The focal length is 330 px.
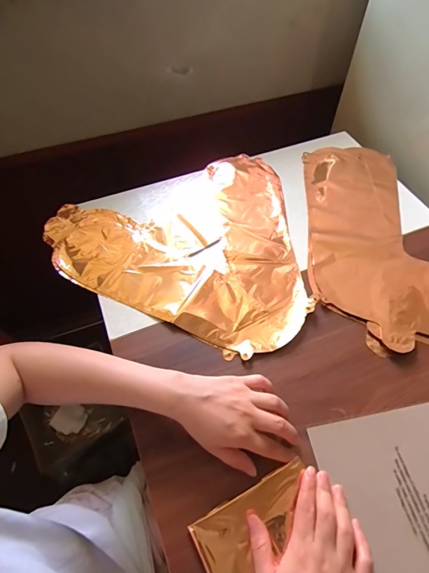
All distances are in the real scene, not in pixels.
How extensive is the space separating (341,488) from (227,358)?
186mm

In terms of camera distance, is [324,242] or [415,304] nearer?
[415,304]

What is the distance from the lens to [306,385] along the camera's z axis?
16.35 inches

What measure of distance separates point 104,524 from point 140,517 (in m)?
0.049

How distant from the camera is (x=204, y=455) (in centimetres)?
37.4

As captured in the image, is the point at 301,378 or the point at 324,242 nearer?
the point at 301,378

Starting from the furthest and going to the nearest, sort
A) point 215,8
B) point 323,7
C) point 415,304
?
point 323,7 → point 215,8 → point 415,304

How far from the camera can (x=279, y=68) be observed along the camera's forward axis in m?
0.895

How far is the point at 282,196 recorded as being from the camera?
611mm

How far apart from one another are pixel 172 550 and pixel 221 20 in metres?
0.942

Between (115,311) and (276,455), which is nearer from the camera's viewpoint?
(276,455)

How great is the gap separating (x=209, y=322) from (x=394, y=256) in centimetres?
31.4

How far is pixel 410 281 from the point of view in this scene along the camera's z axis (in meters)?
0.494

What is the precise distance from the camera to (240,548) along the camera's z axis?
326 mm

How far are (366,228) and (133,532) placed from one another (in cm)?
57.8

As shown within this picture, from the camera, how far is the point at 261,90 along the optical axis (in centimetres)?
93.7

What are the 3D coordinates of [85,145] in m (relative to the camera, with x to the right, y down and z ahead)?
(-0.284, -0.308, 0.728)

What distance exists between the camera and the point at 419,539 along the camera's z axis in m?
0.330

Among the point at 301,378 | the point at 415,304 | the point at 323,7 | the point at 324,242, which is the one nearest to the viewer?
the point at 301,378

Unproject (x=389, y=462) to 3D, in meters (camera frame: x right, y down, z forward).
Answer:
(0.194, 0.195, 0.368)

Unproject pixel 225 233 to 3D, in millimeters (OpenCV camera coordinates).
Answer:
(18, -89, 558)

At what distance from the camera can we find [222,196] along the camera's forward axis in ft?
1.987

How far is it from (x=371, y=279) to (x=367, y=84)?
0.549 metres
